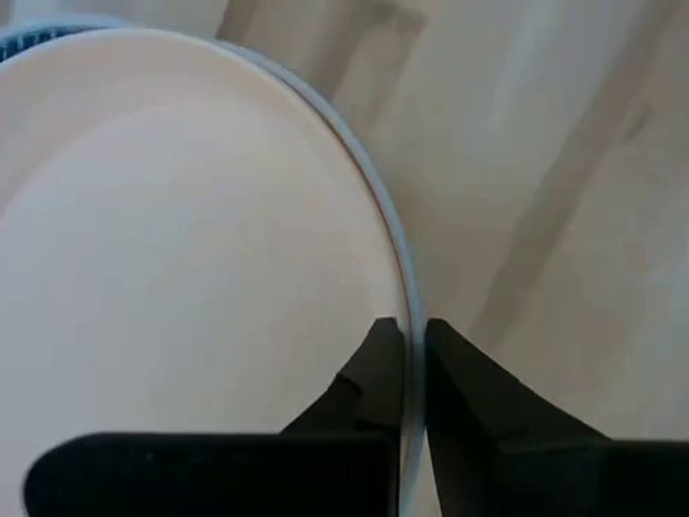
range to point (172, 411) (centimetres) = 14
point (427, 424)/point (484, 114) farther from lens = point (484, 114)
dist point (230, 151) to point (246, 341) (centimetres) = 6
point (460, 111) camera distance (centimetres) = 19
point (427, 424) to point (454, 84) straight line (centimetres) = 15
